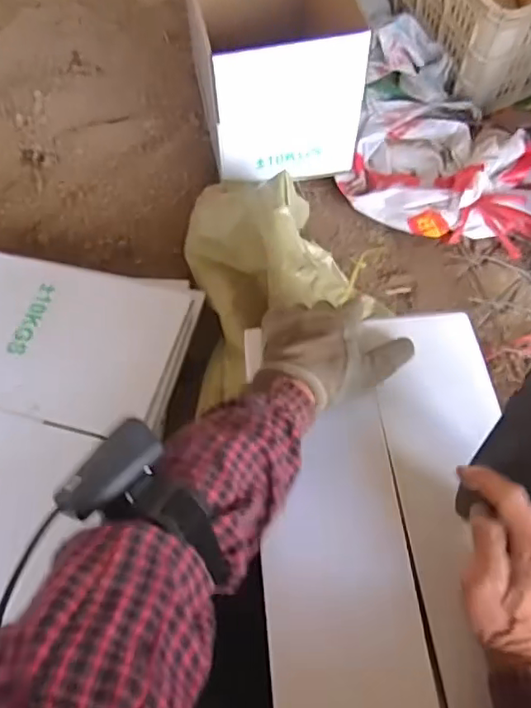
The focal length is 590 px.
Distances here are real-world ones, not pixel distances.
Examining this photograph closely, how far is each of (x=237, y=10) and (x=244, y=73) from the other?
334mm

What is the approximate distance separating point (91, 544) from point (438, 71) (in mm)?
1100

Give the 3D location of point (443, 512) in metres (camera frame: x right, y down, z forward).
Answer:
(0.158, 0.140, 0.529)

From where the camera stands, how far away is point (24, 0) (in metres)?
1.290

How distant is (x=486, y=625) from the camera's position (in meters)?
0.420

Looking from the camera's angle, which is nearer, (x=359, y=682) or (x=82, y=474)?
(x=82, y=474)

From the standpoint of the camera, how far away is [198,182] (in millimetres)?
1074

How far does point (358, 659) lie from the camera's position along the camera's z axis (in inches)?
18.79

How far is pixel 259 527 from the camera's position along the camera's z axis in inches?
18.03

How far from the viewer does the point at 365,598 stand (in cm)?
48.9

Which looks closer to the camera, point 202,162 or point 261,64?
point 261,64

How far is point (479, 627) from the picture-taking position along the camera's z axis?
42.4 centimetres

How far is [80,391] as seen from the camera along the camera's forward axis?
81.7cm

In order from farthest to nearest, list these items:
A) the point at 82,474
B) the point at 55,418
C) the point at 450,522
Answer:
the point at 55,418 > the point at 450,522 > the point at 82,474

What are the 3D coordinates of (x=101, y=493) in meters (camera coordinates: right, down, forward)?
(-0.102, 0.087, 0.380)

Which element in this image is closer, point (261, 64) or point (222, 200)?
point (261, 64)

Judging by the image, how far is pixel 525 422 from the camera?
45.1 cm

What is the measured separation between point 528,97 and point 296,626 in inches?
44.93

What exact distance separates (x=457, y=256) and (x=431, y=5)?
1.706 feet

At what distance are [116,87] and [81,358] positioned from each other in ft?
2.232

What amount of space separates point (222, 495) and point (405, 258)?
0.729 metres

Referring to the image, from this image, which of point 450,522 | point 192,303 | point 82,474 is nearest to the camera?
point 82,474

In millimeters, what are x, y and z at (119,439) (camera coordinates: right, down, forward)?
(-98, 57, 406)
